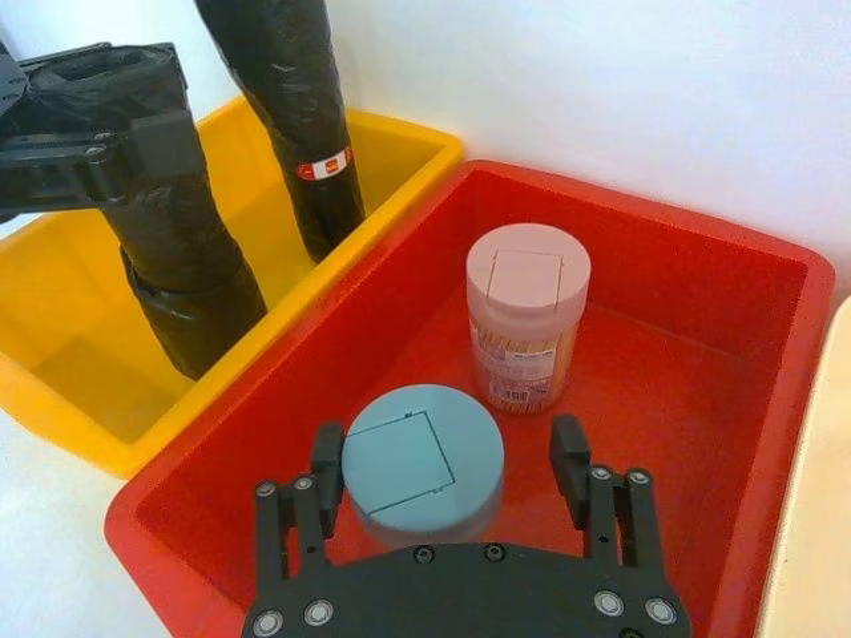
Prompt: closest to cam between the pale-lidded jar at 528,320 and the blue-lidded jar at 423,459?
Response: blue-lidded jar

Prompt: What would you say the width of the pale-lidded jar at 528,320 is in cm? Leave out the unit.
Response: 5

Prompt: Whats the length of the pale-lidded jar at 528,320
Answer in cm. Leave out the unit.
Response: 9

